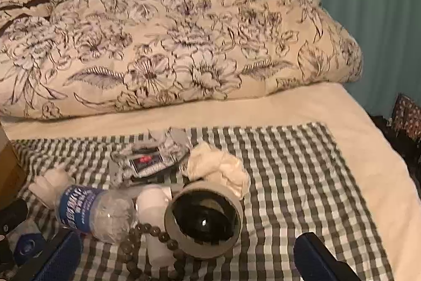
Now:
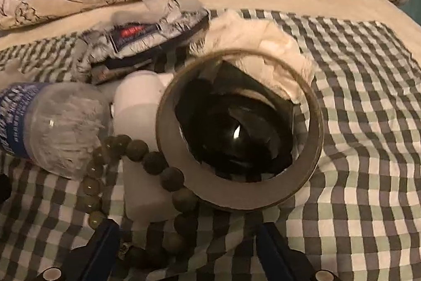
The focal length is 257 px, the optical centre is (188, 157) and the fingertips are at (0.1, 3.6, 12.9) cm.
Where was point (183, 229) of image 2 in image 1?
[178, 267]
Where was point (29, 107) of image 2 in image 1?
[92, 206]
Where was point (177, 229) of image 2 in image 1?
[175, 268]
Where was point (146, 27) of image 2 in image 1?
[154, 157]
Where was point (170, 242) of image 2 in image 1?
[171, 274]
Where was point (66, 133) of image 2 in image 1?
[111, 219]
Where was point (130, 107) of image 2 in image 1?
[148, 208]
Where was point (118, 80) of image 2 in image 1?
[137, 186]
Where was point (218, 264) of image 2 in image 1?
out of view
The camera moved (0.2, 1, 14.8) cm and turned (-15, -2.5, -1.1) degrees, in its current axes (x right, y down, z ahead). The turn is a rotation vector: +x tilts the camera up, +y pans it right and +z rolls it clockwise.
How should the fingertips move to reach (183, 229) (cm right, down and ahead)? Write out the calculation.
Match in image 1: (178, 267)
Lens distortion: too large to triangulate
Depth by eye: about 12.8 cm
Right of the camera = (x - centre x) * depth / focal length = (183 - 188) * 12.8 / 257 = -0.2 cm
Down from the camera = (y - centre y) * depth / focal length = (229 - 157) * 12.8 / 257 = 3.6 cm
From the fingertips = (right, down, depth) - fingertips = (-0.2, 3.6, 12.8) - (0.1, 3.6, 12.9) = (-0.3, 0.0, -0.1) cm
If I closed now, would that point be between the fingertips? yes
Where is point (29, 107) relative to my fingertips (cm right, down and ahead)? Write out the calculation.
Match in image 1: (92, 206)
Lens distortion: too large to triangulate
Depth by eye: about 13.6 cm
Right of the camera: about -9.9 cm
Down from the camera: about -3.1 cm
From the fingertips = (right, down, depth) - fingertips = (-9.9, -3.1, 13.6) - (0.1, 3.6, 12.9) = (-10.0, -6.7, 0.7) cm
If I closed now, would that point be between the fingertips? no
